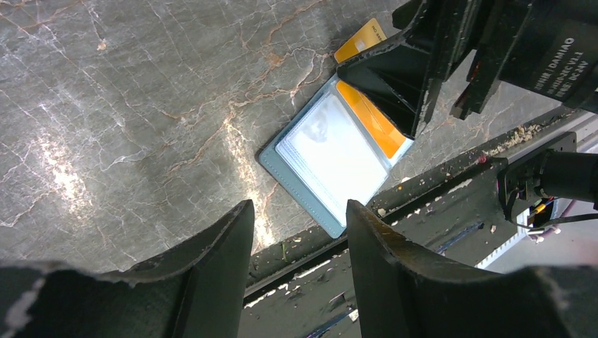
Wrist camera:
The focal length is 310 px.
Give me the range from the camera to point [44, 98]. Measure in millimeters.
162 mm.
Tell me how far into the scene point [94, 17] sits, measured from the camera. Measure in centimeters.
16.7 cm.
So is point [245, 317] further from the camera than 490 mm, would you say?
No.
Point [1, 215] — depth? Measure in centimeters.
15.9 cm.
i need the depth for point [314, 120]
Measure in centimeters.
23.3 cm.
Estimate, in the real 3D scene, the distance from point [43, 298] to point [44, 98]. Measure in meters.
0.178 m.
